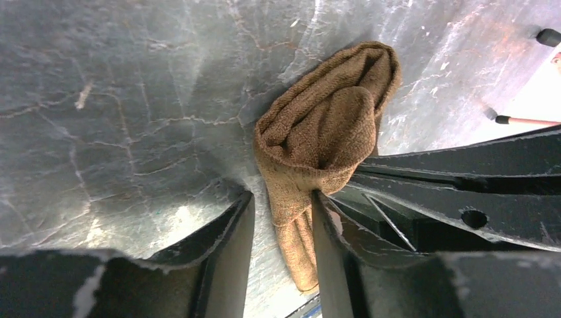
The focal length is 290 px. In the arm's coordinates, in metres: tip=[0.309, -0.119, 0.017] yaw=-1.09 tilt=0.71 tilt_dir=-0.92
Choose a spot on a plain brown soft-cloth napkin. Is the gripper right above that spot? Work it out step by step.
Plain brown soft-cloth napkin: pixel (316, 129)
Spot straight below the gripper: (281, 195)
Gap right in the picture ≈ 0.020 m
Gap up in the picture ≈ 0.035 m
Picture right, in the arm's axes = (cos(yaw), sin(yaw)) = (cos(-1.09), sin(-1.09)) = (0.462, -0.887)
Picture up, in the arm's axes = (-sin(yaw), cos(yaw)) = (0.887, 0.462)
Move = gap right × picture right + gap up × picture up = 0.020 × (0.462, -0.887) + 0.035 × (0.887, 0.462) = (0.040, -0.002) m
Goal = tip + move = (0.309, -0.119) + (0.040, -0.002) = (0.349, -0.121) m
Distance to move = √(0.040² + (-0.002)²) = 0.040 m
Lined up (within 0.02 m)? 0.040 ≥ 0.02, so no
